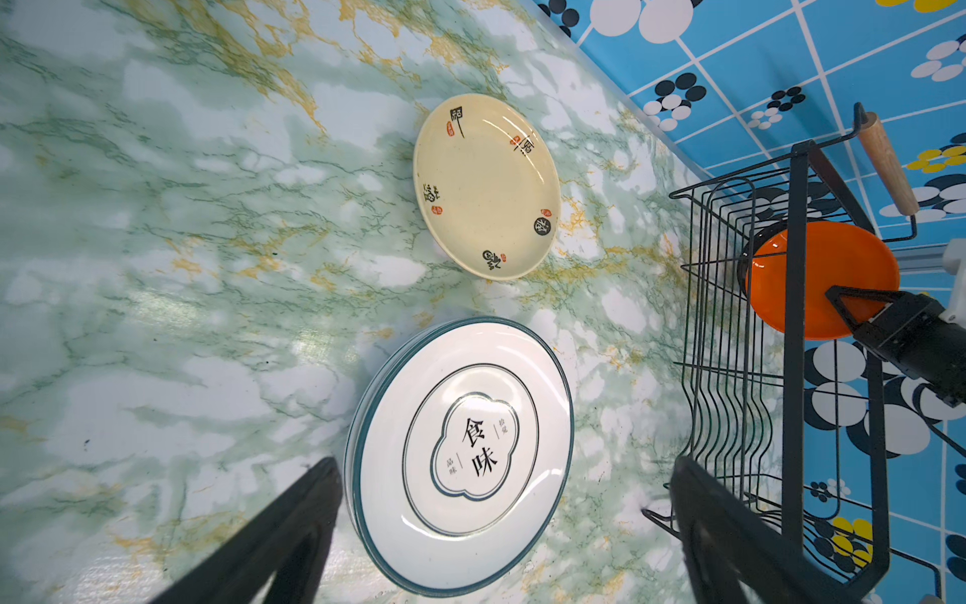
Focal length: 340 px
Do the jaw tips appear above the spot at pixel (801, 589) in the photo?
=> yes
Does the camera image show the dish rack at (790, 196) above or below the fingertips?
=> above
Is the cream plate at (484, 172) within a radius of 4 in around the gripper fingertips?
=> no
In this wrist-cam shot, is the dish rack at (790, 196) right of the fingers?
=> yes
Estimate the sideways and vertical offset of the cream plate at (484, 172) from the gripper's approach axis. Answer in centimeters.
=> 1 cm left; 3 cm up
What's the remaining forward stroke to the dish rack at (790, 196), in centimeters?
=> about 28 cm
